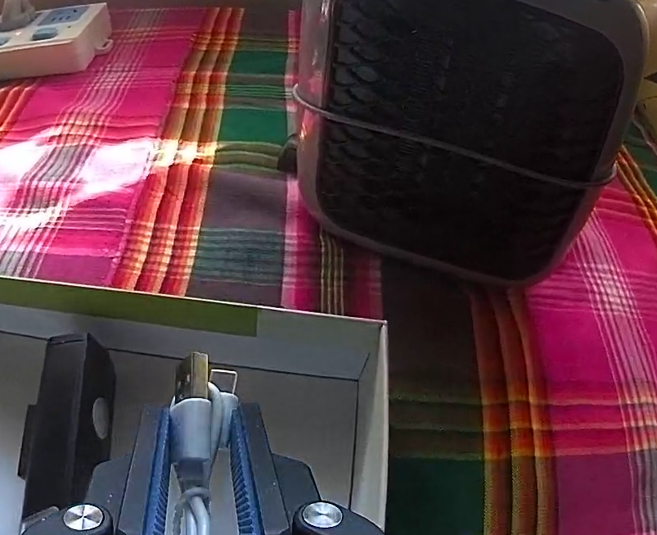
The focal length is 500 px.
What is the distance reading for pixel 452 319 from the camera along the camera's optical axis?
194mm

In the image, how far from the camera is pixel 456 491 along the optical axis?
15.1 cm

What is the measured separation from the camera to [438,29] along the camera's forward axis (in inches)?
5.28

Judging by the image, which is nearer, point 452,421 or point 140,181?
point 452,421

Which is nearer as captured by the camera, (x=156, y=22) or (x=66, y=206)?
(x=66, y=206)

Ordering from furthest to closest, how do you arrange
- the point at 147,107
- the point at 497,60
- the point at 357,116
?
the point at 147,107 → the point at 357,116 → the point at 497,60

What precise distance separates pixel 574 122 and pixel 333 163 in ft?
0.278

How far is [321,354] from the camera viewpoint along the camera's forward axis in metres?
0.156

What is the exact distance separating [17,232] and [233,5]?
0.287 meters

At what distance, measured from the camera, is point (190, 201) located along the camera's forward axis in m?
0.218

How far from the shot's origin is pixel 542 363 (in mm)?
187

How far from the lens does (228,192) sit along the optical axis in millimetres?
224

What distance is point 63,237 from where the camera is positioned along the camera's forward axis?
19.6 cm

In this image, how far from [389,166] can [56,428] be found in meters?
0.133

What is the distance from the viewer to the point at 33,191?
0.210m

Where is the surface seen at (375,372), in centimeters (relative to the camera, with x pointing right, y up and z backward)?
(1.4, -2.9, -14.2)

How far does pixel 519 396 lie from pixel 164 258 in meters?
0.149

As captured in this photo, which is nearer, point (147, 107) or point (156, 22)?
point (147, 107)

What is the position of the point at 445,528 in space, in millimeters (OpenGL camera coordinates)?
(42, -80, -142)

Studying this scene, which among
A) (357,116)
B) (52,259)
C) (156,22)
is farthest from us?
(156,22)

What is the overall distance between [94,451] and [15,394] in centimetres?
4.9

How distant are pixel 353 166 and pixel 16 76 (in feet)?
0.870

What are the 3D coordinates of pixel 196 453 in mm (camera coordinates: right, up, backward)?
(-29, -42, -106)
